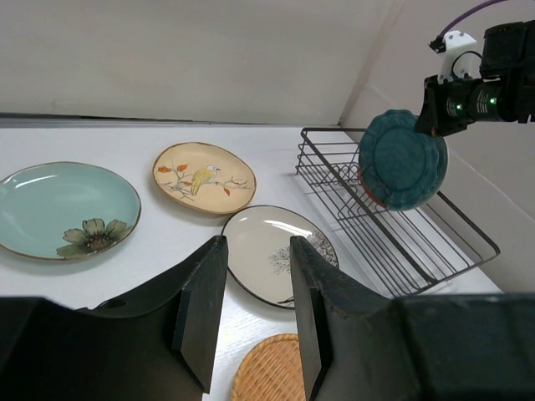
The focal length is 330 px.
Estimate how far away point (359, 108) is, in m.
1.046
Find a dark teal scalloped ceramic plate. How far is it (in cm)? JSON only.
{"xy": [402, 160], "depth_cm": 68.4}
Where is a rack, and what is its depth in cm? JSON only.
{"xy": [439, 255], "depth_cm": 74.0}
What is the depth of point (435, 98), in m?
0.515
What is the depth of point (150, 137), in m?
0.685
